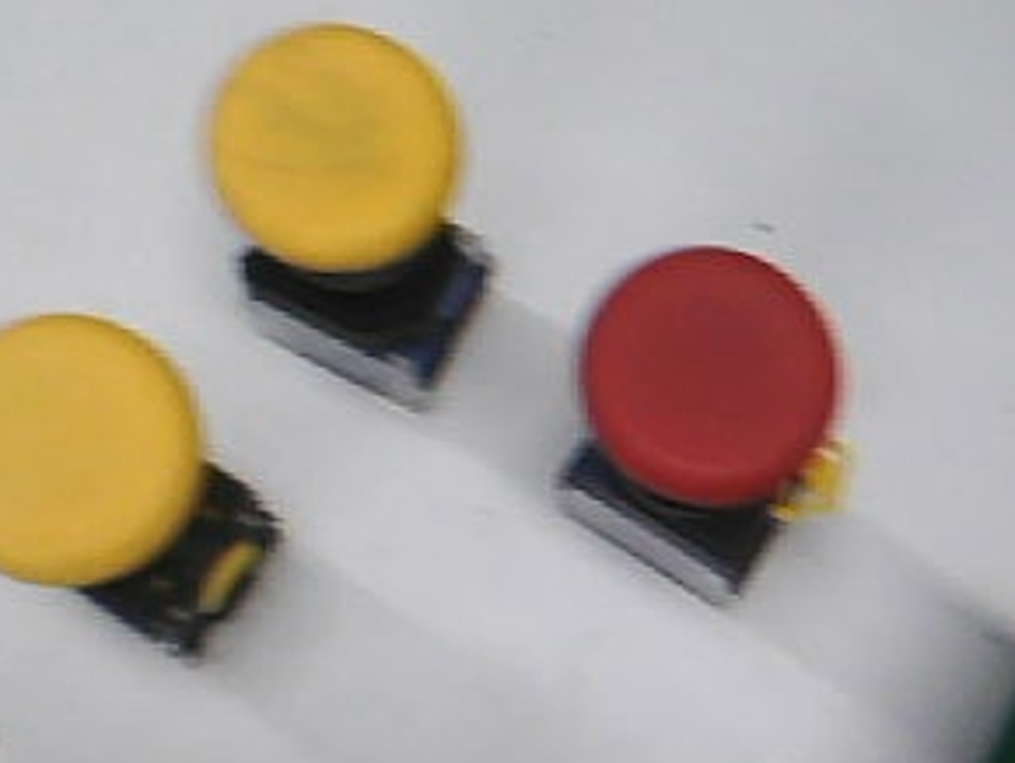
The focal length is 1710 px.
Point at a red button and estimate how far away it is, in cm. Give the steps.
Pixel: (712, 365)
Edges: (582, 378), (838, 378)
Size in pixels = 838 - 582 = 256 px
Real size ≈ 3.6 cm
Depth = focal length × real size / size in pixels = 1710 × 3.6 / 256 = 24.0 cm
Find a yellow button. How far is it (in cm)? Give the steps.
Pixel: (64, 428)
Edges: (64, 316), (64, 582)
Size in pixels = 582 - 316 = 266 px
Real size ≈ 3.7 cm
Depth = focal length × real size / size in pixels = 1710 × 3.7 / 266 = 23.8 cm
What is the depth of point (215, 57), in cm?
33.5
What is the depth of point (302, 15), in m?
0.34
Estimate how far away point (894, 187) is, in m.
0.34
